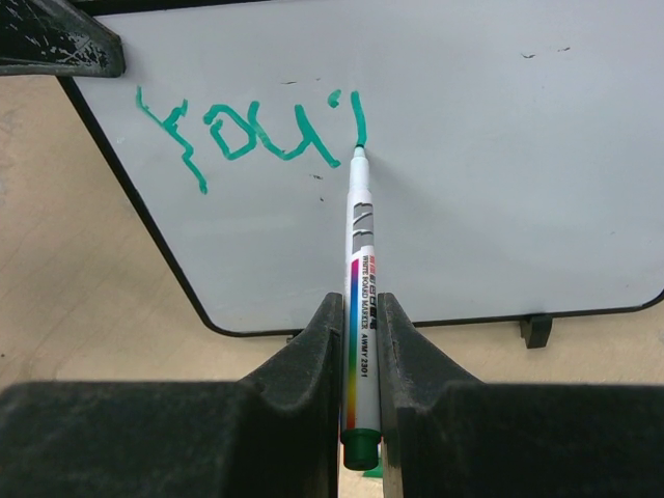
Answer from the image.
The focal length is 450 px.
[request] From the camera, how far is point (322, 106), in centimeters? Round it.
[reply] 19
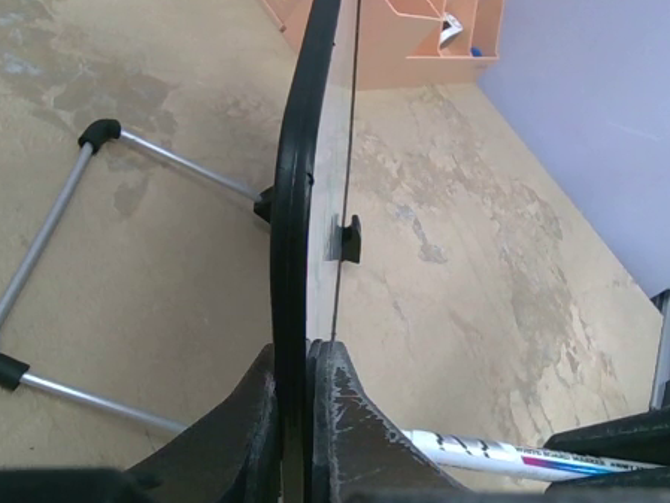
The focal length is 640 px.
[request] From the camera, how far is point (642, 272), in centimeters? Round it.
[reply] 81
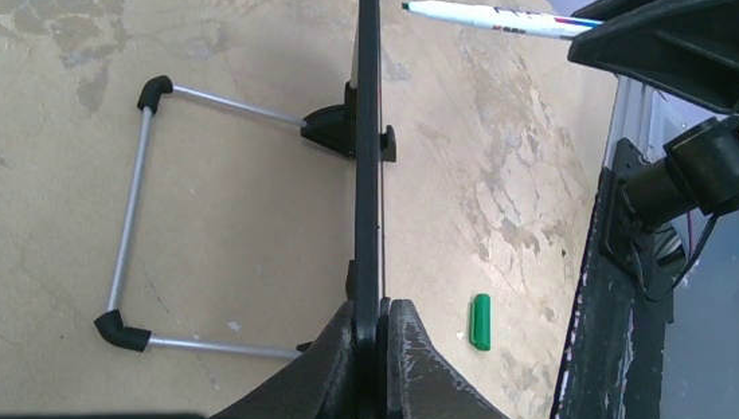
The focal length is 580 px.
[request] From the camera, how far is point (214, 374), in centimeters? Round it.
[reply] 30
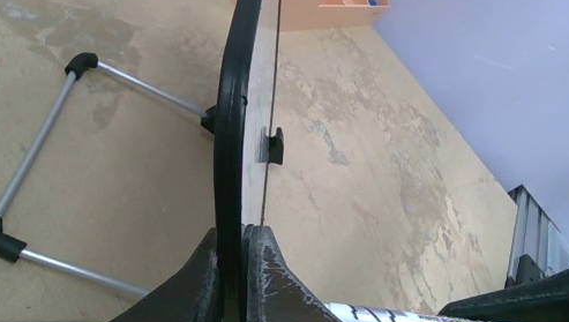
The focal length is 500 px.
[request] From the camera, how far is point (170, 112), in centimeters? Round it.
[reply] 37
